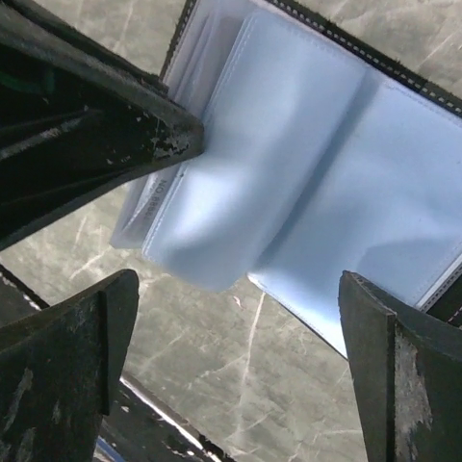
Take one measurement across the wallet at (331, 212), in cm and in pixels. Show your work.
Actual size ≈ 10.1 cm
Edge pixels: (286, 307), (402, 67)
Size in pixels = sqrt((402 - 286)^2 + (307 - 67)^2) = 267 px
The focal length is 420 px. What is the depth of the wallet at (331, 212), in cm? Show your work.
Depth = focal length * actual size / size in pixels = 420 * 10.1 / 267 = 15.9 cm
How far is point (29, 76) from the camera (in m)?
0.096
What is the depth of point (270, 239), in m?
0.159
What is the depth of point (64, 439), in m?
0.097
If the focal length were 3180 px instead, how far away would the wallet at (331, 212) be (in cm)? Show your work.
Depth = focal length * actual size / size in pixels = 3180 * 10.1 / 267 = 120.3 cm
